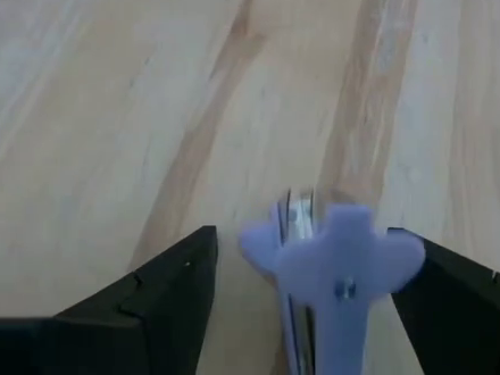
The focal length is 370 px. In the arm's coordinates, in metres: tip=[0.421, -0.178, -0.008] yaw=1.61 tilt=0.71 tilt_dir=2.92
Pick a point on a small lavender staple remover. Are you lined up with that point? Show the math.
Small lavender staple remover: at (334, 272)
Spot straight below the gripper: (297, 238)
Offset right in the image ~ 0.004 m
Offset up in the image ~ -0.011 m
Image right, in the arm's axes = (cos(yaw), sin(yaw)) = (cos(1.61), sin(1.61)) = (-0.039, 0.999)
Image up, in the arm's axes = (-sin(yaw), cos(yaw)) = (-0.999, -0.039)
Move = offset right * image right + offset up * image up = 0.004 * (-0.039, 0.999) + (-0.011) * (-0.999, -0.039) = (0.011, 0.004) m
Target = tip + move = (0.421, -0.178) + (0.011, 0.004) = (0.432, -0.174) m
Distance to move = sqrt(0.011**2 + 0.004**2) = 0.012 m
Lined up (within 0.02 m)? 0.012 < 0.02, so yes
